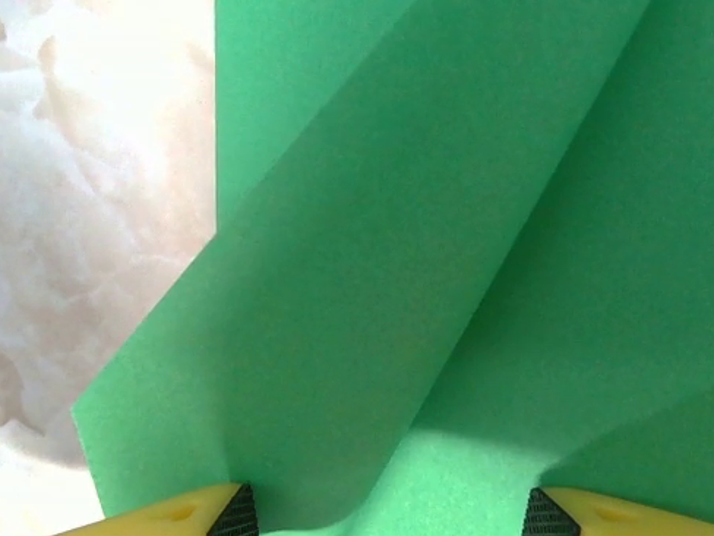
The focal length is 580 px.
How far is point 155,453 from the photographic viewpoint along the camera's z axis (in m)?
0.101

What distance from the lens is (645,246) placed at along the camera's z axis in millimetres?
71

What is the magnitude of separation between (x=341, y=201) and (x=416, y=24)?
24mm

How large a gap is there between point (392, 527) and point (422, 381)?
0.036 metres

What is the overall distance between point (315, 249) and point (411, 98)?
0.025 m

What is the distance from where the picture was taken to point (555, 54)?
6.7 cm

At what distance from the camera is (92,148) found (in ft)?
0.421

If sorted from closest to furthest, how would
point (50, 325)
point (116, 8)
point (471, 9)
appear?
point (471, 9) → point (116, 8) → point (50, 325)

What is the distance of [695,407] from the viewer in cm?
7.2

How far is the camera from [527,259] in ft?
0.263

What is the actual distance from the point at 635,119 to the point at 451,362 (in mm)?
44

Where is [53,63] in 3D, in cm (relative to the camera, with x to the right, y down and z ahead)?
(-6.5, -4.4, 12.9)

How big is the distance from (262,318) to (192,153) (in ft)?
0.137

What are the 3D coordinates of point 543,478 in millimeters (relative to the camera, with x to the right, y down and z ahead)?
(29, 33, 87)

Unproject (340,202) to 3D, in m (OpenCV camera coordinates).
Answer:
(-0.002, -0.009, 0.080)

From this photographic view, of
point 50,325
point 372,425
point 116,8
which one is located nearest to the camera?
point 372,425

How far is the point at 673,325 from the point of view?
0.233 feet

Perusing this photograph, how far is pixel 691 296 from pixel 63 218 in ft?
0.438

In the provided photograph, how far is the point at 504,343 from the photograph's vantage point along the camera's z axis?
8.5cm

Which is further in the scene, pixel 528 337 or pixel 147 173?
pixel 147 173

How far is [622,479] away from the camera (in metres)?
0.079

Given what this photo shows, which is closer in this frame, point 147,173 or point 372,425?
point 372,425

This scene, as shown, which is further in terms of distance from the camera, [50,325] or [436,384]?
[50,325]
